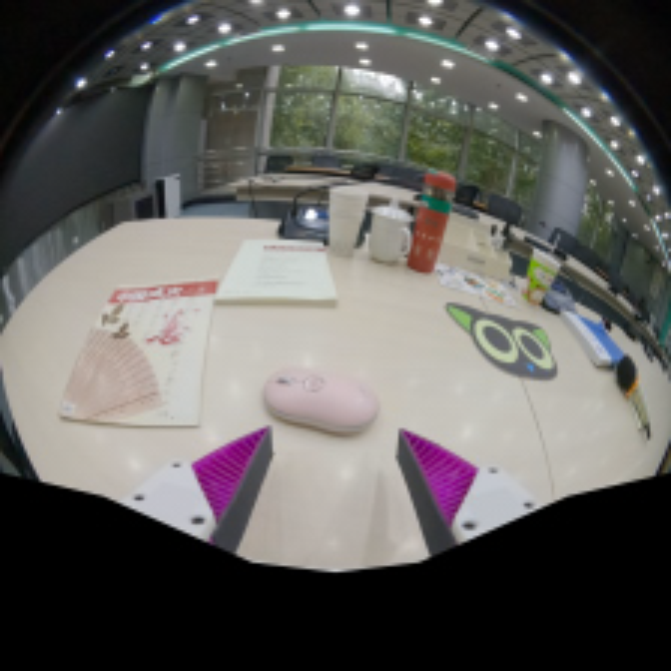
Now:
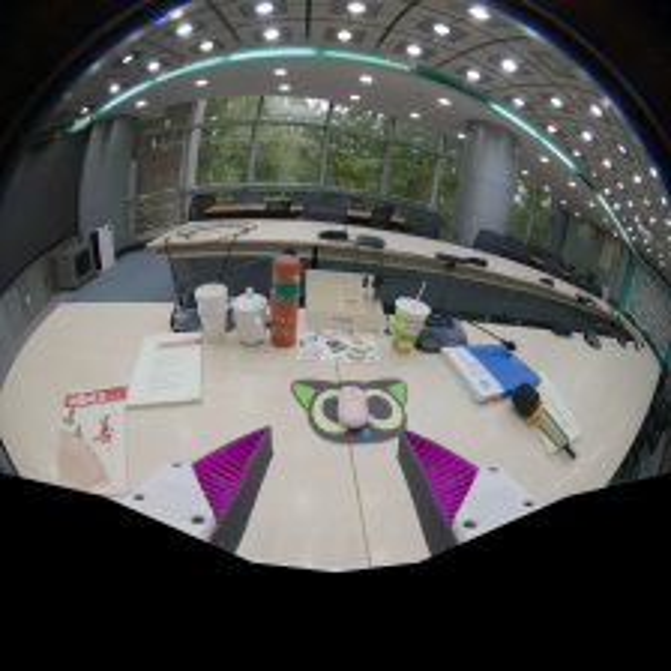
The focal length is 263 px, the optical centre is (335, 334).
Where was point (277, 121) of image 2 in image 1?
[356, 93]
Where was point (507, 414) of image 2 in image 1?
[613, 384]
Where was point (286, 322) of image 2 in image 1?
[433, 241]
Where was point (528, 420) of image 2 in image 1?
[627, 393]
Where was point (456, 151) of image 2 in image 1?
[530, 149]
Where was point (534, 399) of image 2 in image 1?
[633, 373]
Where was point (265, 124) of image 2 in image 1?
[343, 95]
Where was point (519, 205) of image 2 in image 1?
[585, 215]
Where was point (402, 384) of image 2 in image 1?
[543, 331]
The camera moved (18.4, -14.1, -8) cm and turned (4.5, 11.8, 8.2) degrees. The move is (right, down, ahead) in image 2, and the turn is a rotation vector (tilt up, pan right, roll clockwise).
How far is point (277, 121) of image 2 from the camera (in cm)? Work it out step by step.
In image 1: (356, 93)
Lens distortion: too large to triangulate
Estimated depth ≈ 353.5 cm
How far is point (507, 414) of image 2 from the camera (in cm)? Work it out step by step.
In image 1: (613, 384)
Lens distortion: too large to triangulate
Estimated depth ≈ 52.1 cm
